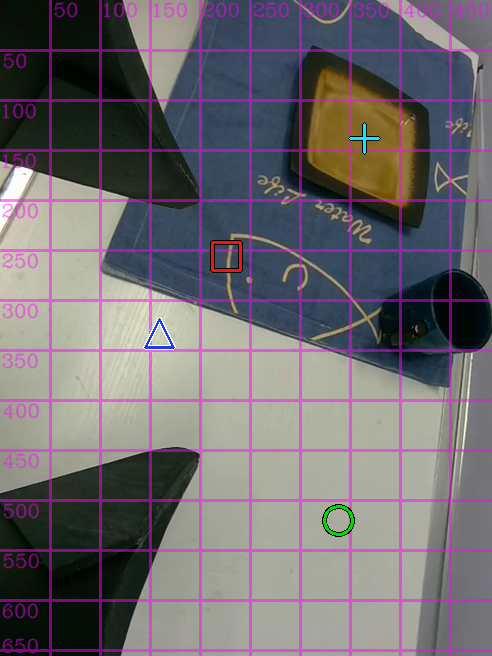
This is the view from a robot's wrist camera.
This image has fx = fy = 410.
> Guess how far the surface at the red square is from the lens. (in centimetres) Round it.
Around 41 centimetres.
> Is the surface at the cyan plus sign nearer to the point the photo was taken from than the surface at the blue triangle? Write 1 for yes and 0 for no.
0
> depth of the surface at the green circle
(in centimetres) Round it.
Around 40 centimetres.
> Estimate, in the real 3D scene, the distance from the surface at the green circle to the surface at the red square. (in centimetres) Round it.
Close to 29 centimetres.
